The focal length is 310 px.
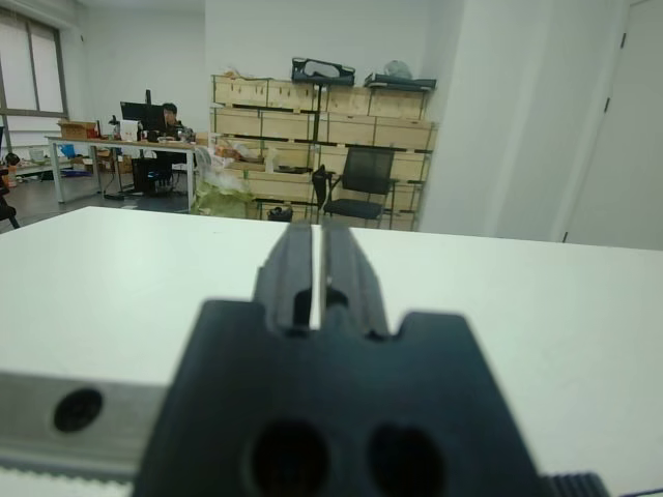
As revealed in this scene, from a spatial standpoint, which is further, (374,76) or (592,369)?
(374,76)

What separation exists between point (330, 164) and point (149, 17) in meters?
3.070

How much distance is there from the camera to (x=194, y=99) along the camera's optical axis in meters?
4.058

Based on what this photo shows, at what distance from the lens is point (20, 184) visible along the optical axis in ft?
13.476

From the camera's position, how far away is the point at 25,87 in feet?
13.233

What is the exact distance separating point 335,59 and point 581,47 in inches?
82.29

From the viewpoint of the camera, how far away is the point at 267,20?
10.279ft

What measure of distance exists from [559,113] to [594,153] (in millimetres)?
413

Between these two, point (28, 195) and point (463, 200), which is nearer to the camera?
point (463, 200)

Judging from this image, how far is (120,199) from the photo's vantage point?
377.1 cm

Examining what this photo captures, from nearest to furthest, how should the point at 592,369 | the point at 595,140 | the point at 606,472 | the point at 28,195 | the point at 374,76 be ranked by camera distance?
the point at 606,472, the point at 592,369, the point at 595,140, the point at 374,76, the point at 28,195

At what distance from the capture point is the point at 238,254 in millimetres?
453

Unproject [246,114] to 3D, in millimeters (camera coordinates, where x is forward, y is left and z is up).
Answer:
(3282, 720, 1455)

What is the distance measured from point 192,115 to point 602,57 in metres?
4.291

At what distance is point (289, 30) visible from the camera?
123.66 inches

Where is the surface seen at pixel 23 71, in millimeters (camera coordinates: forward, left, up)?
(3966, 3910, 2403)

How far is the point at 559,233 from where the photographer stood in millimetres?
2713

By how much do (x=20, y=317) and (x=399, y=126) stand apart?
3.259 meters

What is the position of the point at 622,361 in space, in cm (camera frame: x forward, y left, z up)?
(26.7, -27.9, -10.1)

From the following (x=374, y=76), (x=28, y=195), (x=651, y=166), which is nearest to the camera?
(x=651, y=166)

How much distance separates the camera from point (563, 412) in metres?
0.213

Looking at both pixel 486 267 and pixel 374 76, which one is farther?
pixel 374 76

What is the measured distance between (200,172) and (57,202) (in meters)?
1.891
